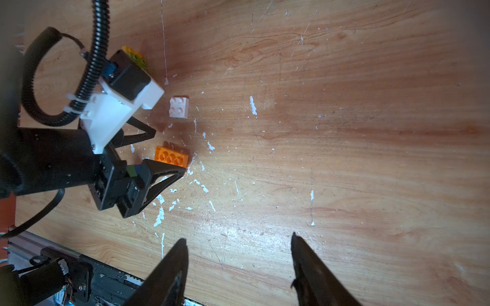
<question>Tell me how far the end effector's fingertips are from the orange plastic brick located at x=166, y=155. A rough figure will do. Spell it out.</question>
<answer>twenty-four centimetres</answer>
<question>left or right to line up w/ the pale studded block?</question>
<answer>left</answer>
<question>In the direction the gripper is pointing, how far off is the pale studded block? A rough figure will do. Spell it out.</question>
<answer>twenty-four centimetres</answer>
